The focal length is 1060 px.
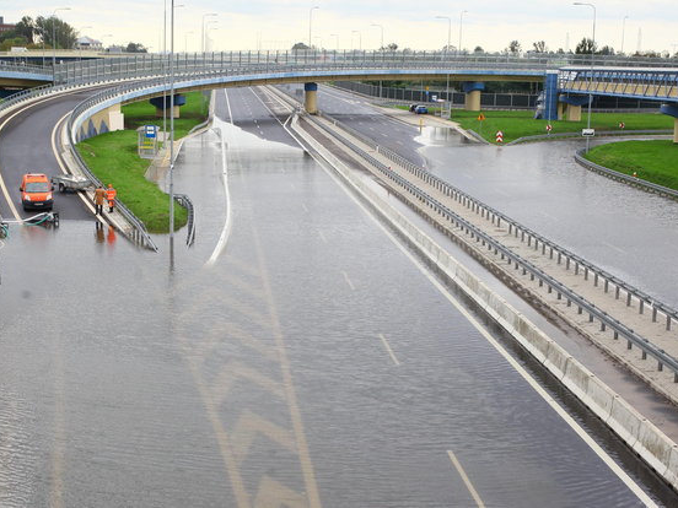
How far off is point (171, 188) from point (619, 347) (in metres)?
24.3

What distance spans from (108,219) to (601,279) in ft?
77.3

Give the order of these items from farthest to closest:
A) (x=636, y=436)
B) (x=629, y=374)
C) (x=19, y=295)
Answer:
(x=19, y=295) → (x=629, y=374) → (x=636, y=436)

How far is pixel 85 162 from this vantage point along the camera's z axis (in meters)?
66.8

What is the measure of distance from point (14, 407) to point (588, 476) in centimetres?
1319

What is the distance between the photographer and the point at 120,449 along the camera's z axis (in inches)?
878

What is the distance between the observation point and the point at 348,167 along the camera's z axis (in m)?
74.3

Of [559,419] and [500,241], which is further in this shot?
[500,241]

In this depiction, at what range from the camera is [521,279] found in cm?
3887

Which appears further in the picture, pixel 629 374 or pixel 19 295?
pixel 19 295

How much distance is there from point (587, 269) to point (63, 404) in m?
20.9

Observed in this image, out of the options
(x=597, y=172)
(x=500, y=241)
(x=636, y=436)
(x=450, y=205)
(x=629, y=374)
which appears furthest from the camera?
(x=597, y=172)

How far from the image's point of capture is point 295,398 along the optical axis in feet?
84.7

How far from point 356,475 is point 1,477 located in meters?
7.08

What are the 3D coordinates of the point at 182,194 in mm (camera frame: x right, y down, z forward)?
(-8759, -3333, 58754)

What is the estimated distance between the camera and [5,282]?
37.5 metres

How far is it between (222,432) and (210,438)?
1.41ft

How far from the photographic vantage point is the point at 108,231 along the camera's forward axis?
157ft

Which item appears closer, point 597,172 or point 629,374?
point 629,374

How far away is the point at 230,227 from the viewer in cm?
5033

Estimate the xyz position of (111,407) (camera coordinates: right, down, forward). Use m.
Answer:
(-5.41, 3.66, 24.89)

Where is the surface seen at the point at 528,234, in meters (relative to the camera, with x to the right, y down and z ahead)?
(8.04, -0.81, 45.18)

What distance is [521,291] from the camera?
37417 millimetres
